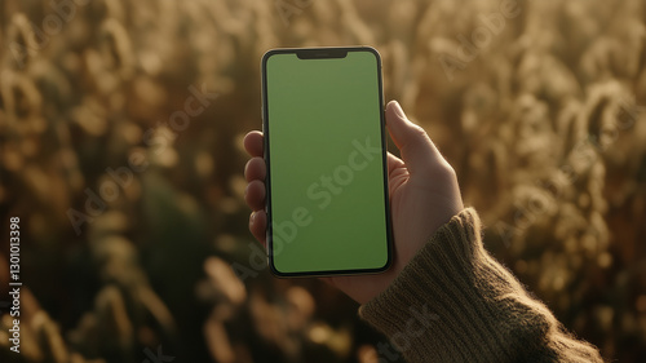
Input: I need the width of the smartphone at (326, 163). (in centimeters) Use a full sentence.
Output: Edge to edge, the smartphone at (326, 163) spans 7.8 cm.
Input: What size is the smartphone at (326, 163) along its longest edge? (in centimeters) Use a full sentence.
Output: The longest visible dimension of the smartphone at (326, 163) is 14.7 cm.
